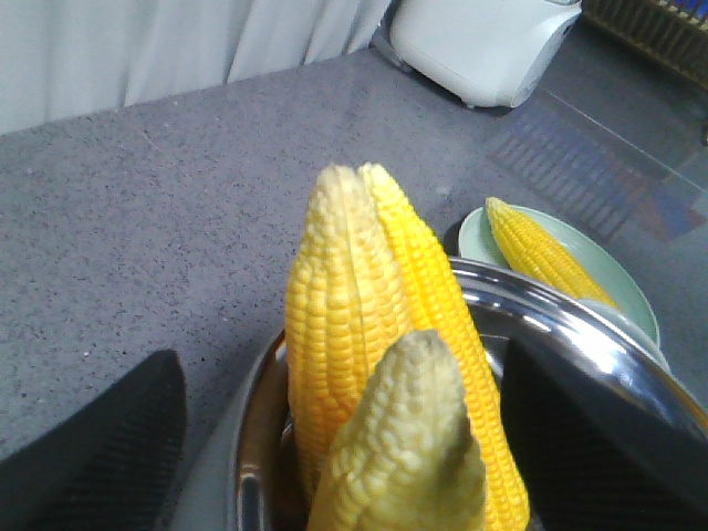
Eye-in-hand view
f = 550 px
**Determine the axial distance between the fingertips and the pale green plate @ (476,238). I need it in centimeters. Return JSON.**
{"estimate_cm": 39.7}

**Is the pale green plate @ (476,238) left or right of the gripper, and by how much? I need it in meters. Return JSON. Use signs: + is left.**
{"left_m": -0.138}

